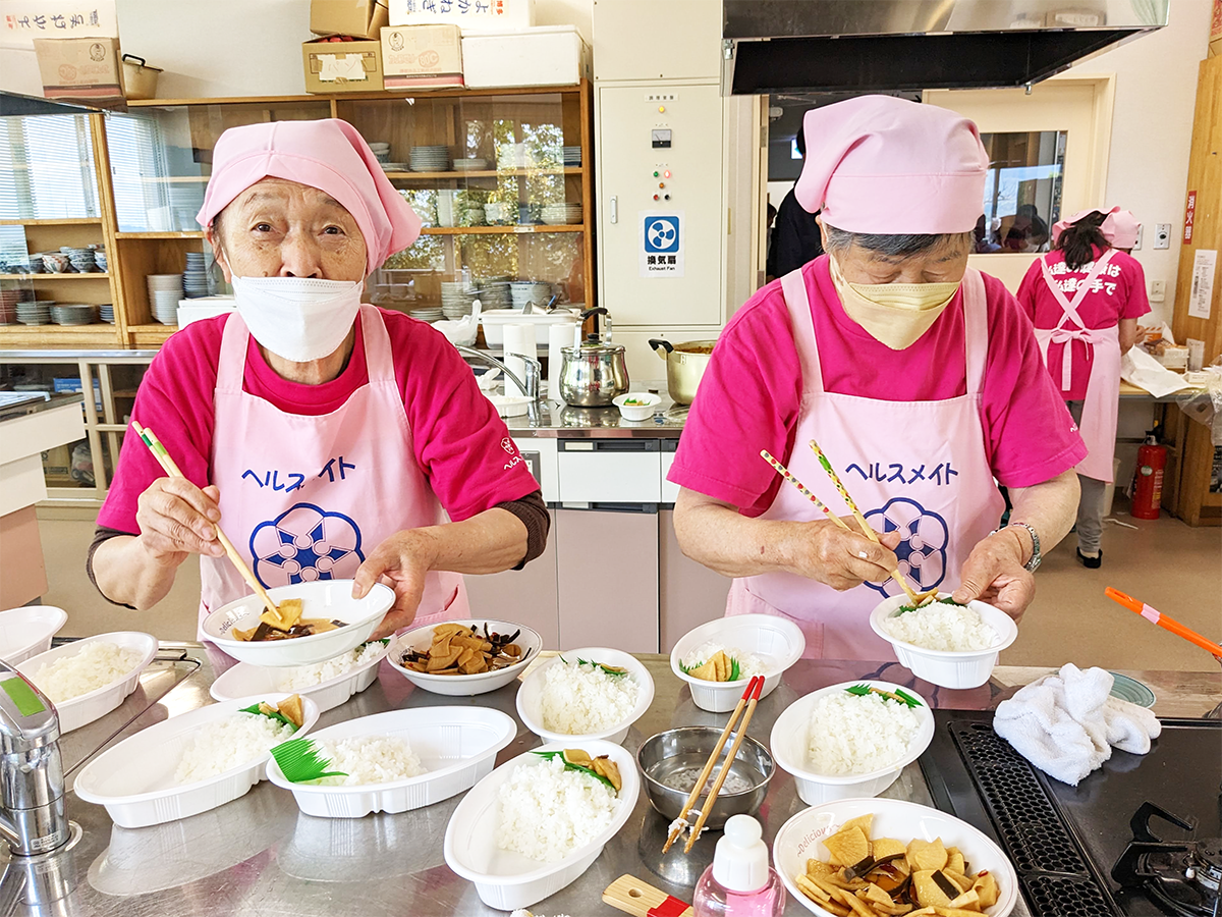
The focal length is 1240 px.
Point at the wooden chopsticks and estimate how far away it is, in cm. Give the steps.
Pixel: (220, 536)
Endpoints: (134, 421), (281, 618)
Span in pixels = sqrt((281 - 134)**2 + (618 - 421)**2) = 246 px
Actual span ~ 25.4 cm
Depth = focal length * actual span / span in pixels = 1240 * 25.4 / 246 = 128.0 cm
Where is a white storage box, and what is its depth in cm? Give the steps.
Pixel: (525, 57)
Endpoints: (462, 60), (589, 55)
Span in pixels = sqrt((589 - 462)**2 + (60 - 55)**2) = 127 px
Actual span ~ 39.0 cm
Depth = focal length * actual span / span in pixels = 1240 * 39.0 / 127 = 380.8 cm
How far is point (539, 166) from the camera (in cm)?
415.1
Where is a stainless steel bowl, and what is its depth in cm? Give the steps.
Pixel: (689, 763)
Endpoints: (636, 762), (768, 783)
Span in pixels = sqrt((768 - 636)**2 + (783 - 762)**2) = 134 px
Actual span ~ 12.2 cm
Depth = focal length * actual span / span in pixels = 1240 * 12.2 / 134 = 112.9 cm
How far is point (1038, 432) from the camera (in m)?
1.509
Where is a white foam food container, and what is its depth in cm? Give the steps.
Pixel: (158, 763)
Endpoints: (85, 800), (317, 714)
Span in pixels = sqrt((317 - 85)**2 + (800 - 714)**2) = 247 px
Actual span ~ 22.7 cm
Depth = focal length * actual span / span in pixels = 1240 * 22.7 / 247 = 114.0 cm
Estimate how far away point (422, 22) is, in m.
3.866
